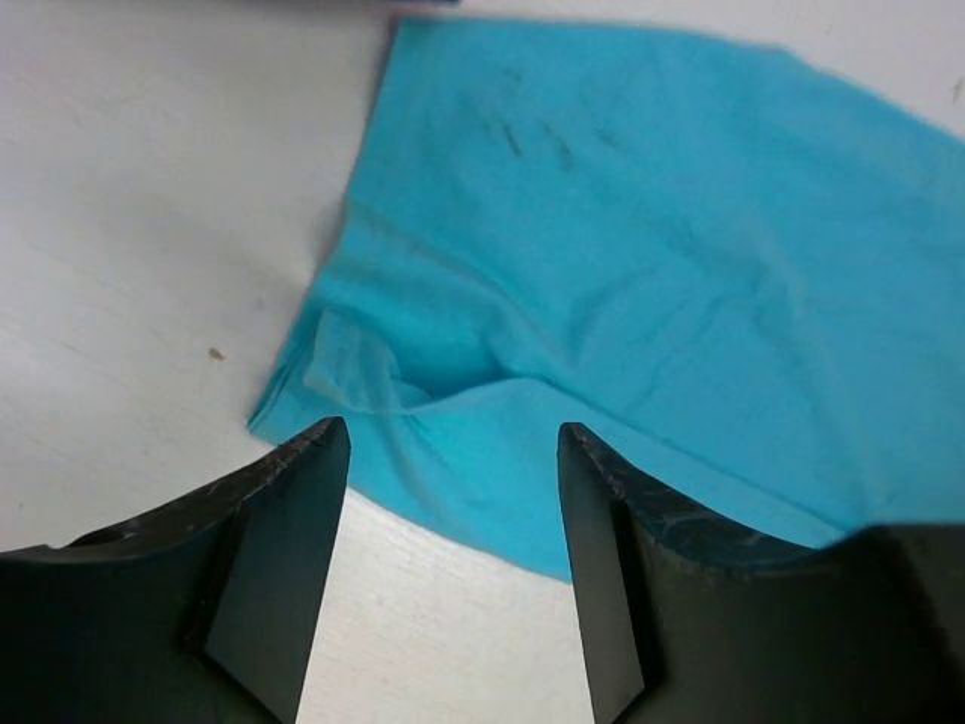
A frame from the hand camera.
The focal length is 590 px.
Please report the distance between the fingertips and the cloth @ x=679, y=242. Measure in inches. approximately 7.9 in
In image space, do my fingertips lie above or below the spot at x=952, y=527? above
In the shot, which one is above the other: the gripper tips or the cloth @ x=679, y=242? the cloth @ x=679, y=242
